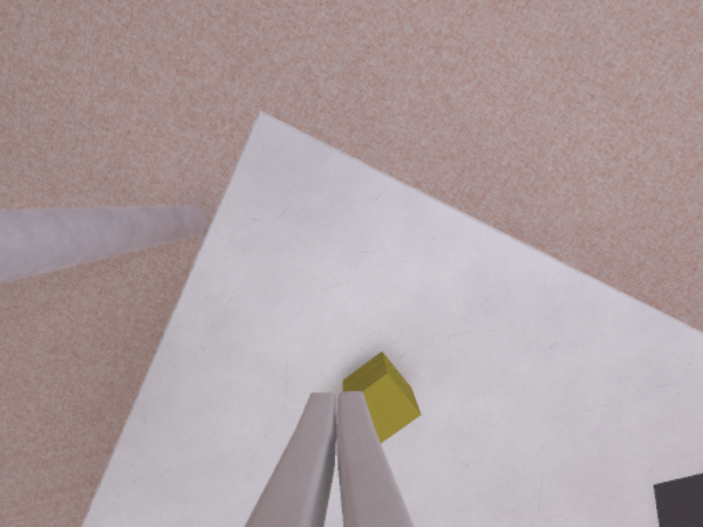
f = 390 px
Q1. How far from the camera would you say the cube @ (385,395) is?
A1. Estimated at 0.276 metres.

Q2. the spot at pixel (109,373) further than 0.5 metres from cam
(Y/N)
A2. Y.

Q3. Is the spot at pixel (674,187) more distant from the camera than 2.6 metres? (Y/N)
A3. N.

